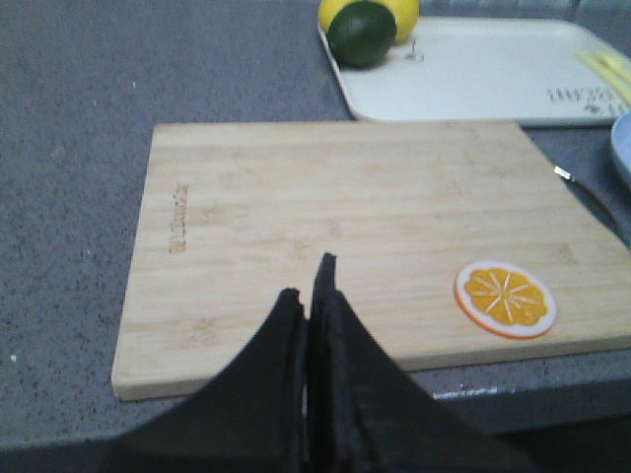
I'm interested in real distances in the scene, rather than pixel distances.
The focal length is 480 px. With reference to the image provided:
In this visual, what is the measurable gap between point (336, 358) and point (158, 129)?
1.180 feet

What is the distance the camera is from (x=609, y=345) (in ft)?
0.93

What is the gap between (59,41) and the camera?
0.57m

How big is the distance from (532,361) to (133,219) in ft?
0.90

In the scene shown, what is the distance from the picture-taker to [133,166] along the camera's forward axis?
15.52 inches

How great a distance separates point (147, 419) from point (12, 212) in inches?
7.74

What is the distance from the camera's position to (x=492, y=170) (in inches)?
15.61

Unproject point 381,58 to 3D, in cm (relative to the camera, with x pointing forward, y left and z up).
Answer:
(55.6, -7.4, 17.9)

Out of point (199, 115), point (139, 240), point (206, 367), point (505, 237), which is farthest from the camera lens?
point (199, 115)

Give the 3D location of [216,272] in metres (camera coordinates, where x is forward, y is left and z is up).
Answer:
(0.289, 0.060, -0.035)

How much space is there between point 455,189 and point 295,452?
0.33 metres

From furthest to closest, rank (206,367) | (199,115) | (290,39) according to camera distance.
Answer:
(290,39) → (199,115) → (206,367)

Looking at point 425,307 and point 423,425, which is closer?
point 423,425

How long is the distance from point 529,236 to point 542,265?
0.091 feet

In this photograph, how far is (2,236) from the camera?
0.32 m

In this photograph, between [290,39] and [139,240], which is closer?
[139,240]

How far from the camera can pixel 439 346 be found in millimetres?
262

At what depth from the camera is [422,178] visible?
14.97 inches

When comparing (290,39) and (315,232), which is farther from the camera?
(290,39)

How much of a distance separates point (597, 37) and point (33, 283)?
2.535 feet

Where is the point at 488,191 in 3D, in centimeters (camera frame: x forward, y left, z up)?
(37.4, -13.3, 1.8)

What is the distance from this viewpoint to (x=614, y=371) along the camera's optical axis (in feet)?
0.91

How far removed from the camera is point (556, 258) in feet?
1.06
